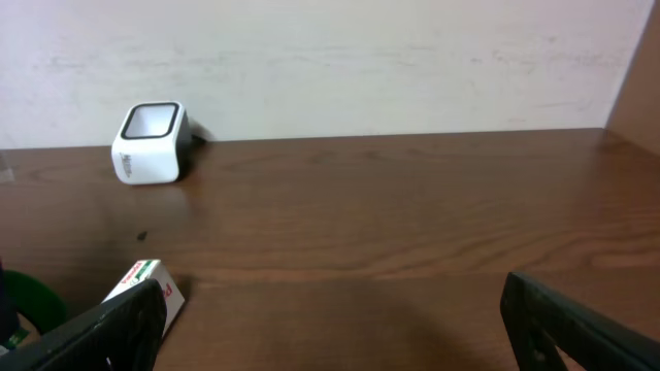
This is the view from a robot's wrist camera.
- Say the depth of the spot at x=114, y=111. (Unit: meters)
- approx. 0.585 meters
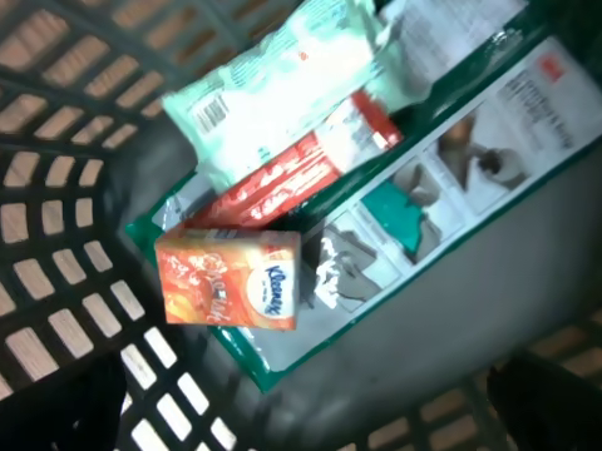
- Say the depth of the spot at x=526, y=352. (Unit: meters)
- approx. 0.229 meters
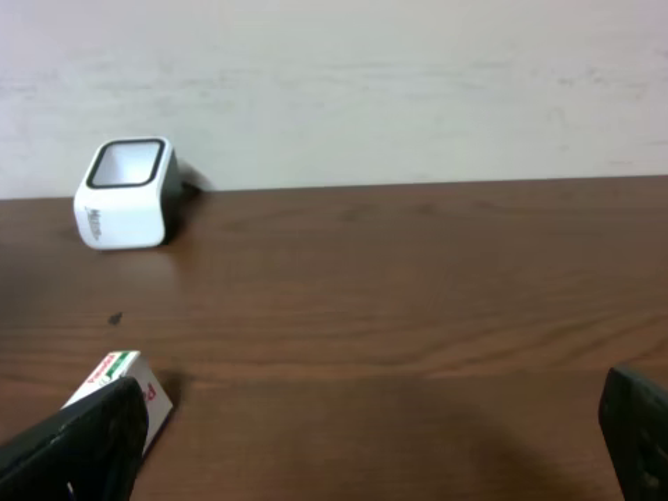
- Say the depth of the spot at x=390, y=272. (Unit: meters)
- approx. 0.433 meters
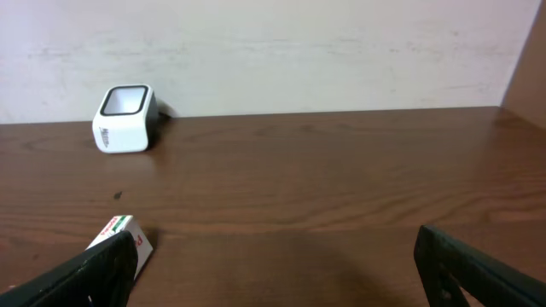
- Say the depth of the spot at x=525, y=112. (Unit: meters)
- approx. 0.569 meters
